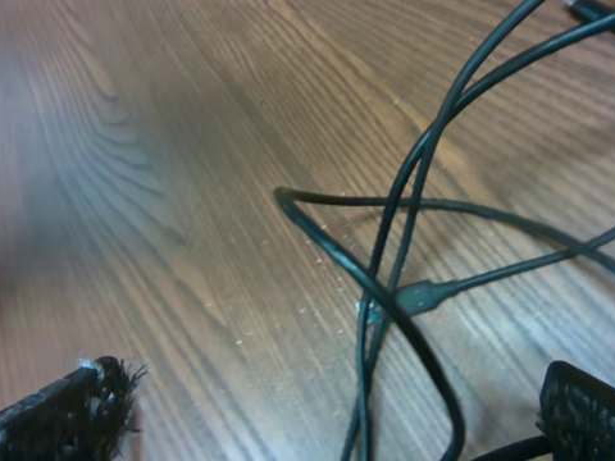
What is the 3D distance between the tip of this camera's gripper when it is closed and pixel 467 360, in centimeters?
11.1

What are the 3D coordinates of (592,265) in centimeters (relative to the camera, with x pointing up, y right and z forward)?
(-1.6, 12.5, 17.2)

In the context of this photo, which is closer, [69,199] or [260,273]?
[260,273]

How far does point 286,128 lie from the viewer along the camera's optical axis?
27.7 cm

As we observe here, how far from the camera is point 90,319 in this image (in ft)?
0.966

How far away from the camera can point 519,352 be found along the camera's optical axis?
0.569ft

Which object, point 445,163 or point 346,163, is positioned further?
point 346,163

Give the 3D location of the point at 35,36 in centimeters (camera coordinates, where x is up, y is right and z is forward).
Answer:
(21.9, -30.5, 49.0)

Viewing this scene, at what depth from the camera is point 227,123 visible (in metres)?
0.303

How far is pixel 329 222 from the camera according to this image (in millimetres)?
238

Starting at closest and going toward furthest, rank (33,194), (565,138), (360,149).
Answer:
(565,138) → (360,149) → (33,194)

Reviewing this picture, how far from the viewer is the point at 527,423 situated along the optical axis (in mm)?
164

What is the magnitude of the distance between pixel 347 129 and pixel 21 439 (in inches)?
8.70

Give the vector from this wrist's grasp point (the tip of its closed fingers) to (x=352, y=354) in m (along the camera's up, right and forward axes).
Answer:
(-0.027, 0.015, 0.112)

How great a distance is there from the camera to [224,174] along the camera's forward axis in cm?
28.7

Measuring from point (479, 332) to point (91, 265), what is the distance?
0.268 metres

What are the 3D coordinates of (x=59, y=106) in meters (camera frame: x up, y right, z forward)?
(0.117, -0.234, 0.412)

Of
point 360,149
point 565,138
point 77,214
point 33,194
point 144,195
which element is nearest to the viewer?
point 565,138

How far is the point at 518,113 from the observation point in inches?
8.29

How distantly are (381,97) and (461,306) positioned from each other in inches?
5.34

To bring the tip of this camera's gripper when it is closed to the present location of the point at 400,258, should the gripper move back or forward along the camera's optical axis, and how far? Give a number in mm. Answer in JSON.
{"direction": "forward", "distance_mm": 113}

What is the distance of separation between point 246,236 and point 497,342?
0.154m

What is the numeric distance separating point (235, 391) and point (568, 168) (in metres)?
0.205

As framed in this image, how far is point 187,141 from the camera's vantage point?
0.315 meters

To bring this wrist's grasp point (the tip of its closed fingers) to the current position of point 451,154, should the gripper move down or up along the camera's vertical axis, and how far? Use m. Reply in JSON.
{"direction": "up", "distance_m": 0.076}

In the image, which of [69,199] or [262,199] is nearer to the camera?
[262,199]

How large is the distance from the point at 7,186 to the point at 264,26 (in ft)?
0.916
